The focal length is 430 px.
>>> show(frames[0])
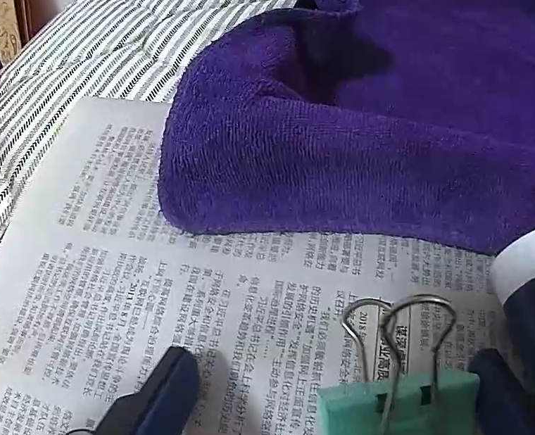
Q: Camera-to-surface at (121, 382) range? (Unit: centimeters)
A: 11.9
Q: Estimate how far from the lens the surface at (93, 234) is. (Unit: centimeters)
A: 15.1
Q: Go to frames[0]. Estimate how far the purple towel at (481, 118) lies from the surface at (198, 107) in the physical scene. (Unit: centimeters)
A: 12.6
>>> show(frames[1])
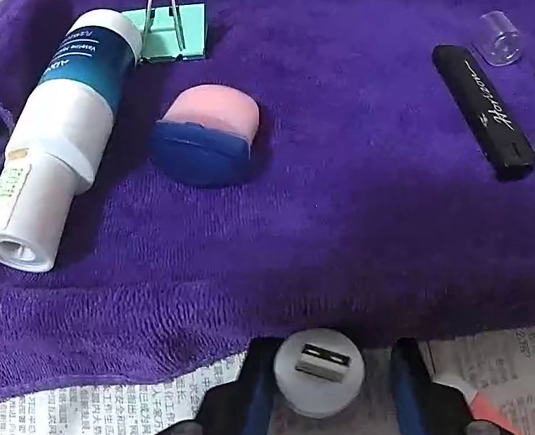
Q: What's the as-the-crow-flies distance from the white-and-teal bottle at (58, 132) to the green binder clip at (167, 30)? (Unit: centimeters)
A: 8.7
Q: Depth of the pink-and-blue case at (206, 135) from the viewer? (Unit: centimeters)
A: 14.2
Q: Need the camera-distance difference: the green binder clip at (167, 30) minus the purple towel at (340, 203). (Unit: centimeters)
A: 3.6
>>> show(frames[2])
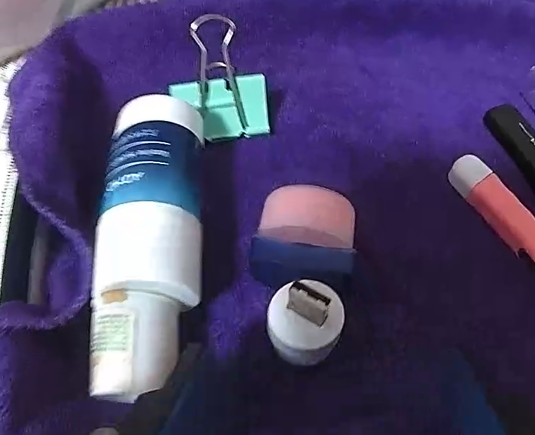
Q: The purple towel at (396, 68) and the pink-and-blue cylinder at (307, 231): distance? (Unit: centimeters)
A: 12.2
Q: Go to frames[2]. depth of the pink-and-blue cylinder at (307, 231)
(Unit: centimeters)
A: 14.5
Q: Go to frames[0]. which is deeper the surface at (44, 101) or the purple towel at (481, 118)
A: surface at (44, 101)
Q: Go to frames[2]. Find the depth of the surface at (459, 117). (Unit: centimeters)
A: 19.8
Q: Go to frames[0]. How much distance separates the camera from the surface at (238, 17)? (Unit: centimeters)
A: 24.7
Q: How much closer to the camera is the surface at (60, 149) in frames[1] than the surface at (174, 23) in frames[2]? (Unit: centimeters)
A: 6.9
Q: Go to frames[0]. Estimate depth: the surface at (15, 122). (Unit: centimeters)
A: 20.0
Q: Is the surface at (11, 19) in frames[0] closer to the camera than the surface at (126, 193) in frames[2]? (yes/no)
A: no
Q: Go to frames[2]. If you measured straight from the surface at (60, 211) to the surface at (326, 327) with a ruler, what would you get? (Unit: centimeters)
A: 10.2
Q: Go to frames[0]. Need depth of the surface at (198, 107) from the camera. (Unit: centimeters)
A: 13.9
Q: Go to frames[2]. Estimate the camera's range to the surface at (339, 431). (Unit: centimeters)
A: 12.5
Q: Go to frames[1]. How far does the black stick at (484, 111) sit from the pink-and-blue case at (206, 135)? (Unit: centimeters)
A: 11.6
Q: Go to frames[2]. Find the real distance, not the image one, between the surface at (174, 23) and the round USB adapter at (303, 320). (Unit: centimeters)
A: 15.8
